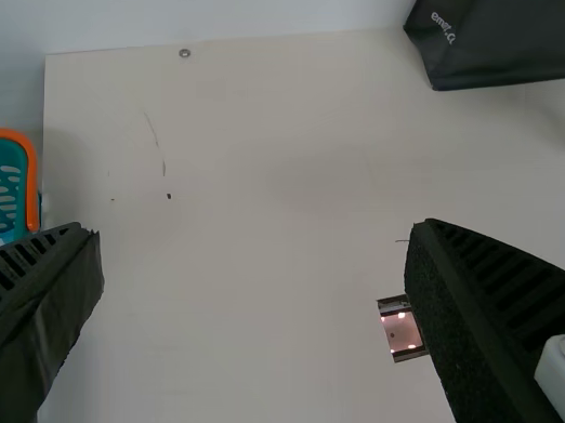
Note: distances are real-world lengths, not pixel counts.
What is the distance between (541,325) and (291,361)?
339 mm

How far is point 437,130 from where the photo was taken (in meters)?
0.522

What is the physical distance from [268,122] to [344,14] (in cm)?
19.2

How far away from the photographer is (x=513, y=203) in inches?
19.23

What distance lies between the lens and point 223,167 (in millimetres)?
469

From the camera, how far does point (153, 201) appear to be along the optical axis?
1.455 feet

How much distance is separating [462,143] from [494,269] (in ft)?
1.542

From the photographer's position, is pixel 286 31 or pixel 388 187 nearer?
pixel 388 187

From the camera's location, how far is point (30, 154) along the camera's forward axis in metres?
0.389

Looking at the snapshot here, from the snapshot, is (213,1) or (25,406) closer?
(25,406)

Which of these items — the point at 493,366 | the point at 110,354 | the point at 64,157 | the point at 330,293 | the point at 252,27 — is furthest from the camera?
the point at 252,27

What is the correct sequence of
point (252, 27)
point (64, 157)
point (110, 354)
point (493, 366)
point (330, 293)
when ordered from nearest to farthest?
1. point (493, 366)
2. point (110, 354)
3. point (330, 293)
4. point (64, 157)
5. point (252, 27)

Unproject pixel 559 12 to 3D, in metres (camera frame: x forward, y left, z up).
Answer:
(0.485, -0.327, 0.235)

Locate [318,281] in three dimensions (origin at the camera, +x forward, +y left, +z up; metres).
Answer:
(0.426, -0.036, -0.070)

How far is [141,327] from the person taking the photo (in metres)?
0.391

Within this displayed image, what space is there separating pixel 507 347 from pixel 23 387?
0.289 feet

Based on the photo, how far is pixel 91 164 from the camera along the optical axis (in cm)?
45.3

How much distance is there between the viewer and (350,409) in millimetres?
380

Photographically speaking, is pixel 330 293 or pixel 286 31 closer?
pixel 330 293

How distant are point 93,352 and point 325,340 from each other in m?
0.210

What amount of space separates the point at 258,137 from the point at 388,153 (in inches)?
6.11

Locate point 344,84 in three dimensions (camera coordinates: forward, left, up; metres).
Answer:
(0.536, -0.080, 0.163)

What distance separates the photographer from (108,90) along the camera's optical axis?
49.5 centimetres
